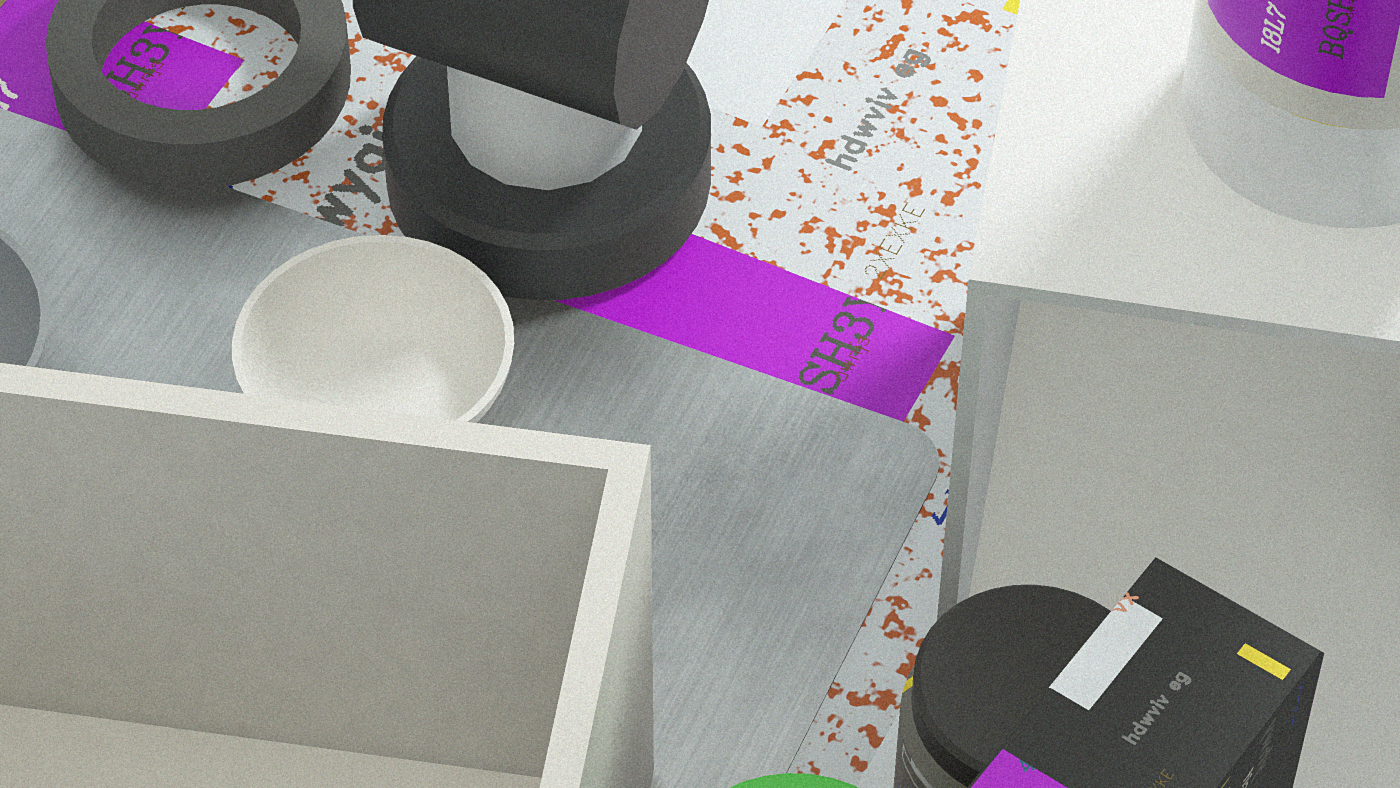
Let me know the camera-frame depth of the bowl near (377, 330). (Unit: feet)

~4.3 feet.

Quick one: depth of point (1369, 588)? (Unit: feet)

~4.1 feet.

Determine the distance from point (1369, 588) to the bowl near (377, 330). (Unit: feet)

~1.1 feet.

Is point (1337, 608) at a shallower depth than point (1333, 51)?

No.

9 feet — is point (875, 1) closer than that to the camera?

Yes.

